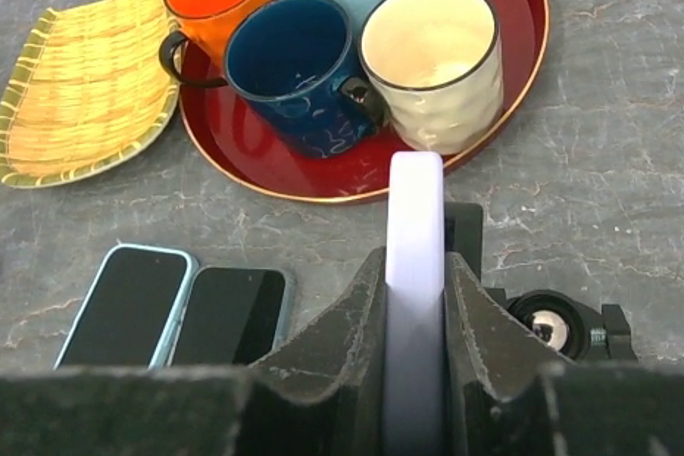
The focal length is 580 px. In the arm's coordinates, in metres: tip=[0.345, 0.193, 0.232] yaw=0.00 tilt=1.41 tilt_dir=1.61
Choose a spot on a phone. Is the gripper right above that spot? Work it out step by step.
Phone: pixel (125, 325)
Going straight down, the gripper lands at: (418, 264)
Offset right in the image ≈ -0.246 m
Offset up in the image ≈ 0.059 m, after correcting for the viewing angle (in raw pixels, the point is below the landing spot)
Image right, in the arm's axes = (cos(yaw), sin(yaw)) = (cos(0.00), sin(0.00)) = (1.000, 0.000)
Image up, in the arm's axes = (-sin(yaw), cos(yaw)) = (0.000, 1.000)
Move = offset right × image right + offset up × image up = -0.246 × (1.000, 0.000) + 0.059 × (0.000, 1.000) = (-0.246, 0.059) m
Target = tip + move = (0.345, 0.193) + (-0.246, 0.059) = (0.099, 0.252) m
Distance to move = √((-0.246)² + 0.059²) = 0.253 m
Lined up (within 0.02 m)? 0.253 ≥ 0.02, so no
